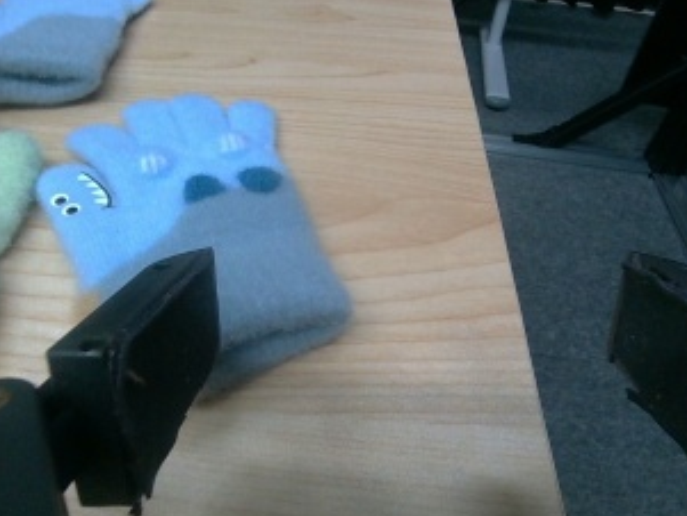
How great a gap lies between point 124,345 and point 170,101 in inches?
6.47

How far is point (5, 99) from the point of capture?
0.200m

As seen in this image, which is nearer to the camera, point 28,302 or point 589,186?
point 28,302

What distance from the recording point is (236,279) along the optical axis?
13.0 centimetres

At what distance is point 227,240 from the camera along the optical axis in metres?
0.143

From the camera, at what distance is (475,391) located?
132mm

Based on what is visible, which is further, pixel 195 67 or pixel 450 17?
pixel 450 17

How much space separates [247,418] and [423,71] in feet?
0.640

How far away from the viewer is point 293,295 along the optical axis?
0.126 m

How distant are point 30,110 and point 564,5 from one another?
2.213 metres

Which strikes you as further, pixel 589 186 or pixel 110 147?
pixel 589 186

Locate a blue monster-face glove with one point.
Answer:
(199, 211)

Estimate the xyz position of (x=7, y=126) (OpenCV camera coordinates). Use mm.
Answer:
(-132, -52, 199)

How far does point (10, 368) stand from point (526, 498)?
0.132m

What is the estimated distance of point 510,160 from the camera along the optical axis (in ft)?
3.983

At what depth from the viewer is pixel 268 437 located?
12.2cm

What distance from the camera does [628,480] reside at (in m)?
0.708

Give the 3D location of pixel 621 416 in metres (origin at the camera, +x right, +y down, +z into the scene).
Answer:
(0.446, 0.254, 0.773)
